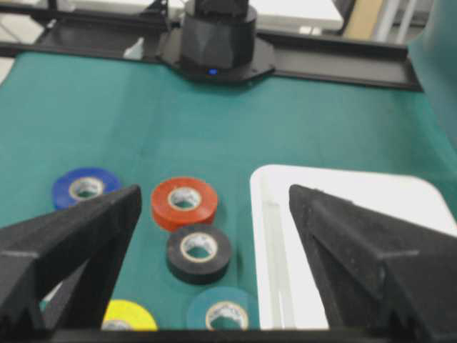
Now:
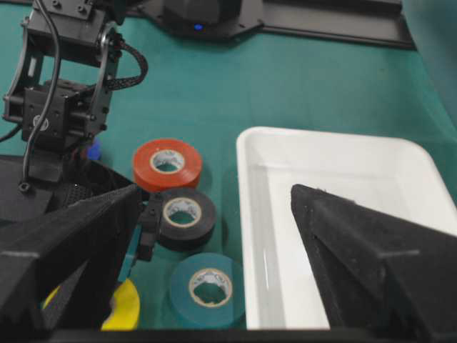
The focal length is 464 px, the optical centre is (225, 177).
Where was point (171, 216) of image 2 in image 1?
[188, 251]
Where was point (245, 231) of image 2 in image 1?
[261, 265]
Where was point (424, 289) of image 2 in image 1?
on the gripper
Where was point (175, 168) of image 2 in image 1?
[192, 205]
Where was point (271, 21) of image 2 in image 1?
[282, 66]
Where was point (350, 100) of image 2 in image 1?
[360, 140]
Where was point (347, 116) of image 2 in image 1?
[357, 155]
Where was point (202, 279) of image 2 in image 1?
[218, 312]
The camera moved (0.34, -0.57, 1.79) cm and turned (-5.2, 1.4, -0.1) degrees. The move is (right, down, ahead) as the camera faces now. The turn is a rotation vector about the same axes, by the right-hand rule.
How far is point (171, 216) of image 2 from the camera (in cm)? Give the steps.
Match in image 1: (188, 251)
Lens distortion: small
Without the rotation = (188, 251) rotated by (5.2, -1.4, 0.1) degrees = (177, 208)
Disparity in y = 208 − 216 = -8 px, too small to triangulate
Estimated depth ≈ 44.6 cm
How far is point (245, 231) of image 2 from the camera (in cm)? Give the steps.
Match in image 1: (261, 265)
Lens distortion: small
Without the rotation = (261, 265) rotated by (5.2, -1.4, 0.1) degrees = (249, 222)
Disparity in y = 222 − 231 = -9 px, too small to triangulate
Estimated depth ≈ 40.0 cm
